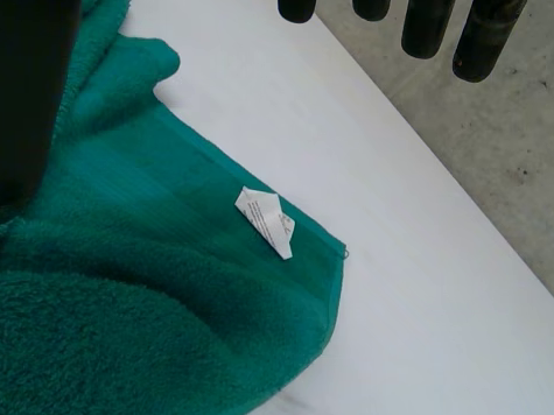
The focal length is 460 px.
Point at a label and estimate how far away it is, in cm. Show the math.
Position in the image: (267, 219)
Edge pixels: (244, 187), (291, 239)
Size in the image = sqrt((291 - 244)^2 + (239 - 187)^2) = 70 px
Physical size: about 4.8 cm
Distance from the camera = focal length * physical size / size in the image = 460 * 4.8 / 70 = 31.5 cm
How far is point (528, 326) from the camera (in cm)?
49.3
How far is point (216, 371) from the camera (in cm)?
20.2
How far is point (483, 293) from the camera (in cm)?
47.3
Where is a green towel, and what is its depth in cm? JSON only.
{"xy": [88, 350], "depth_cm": 15.7}
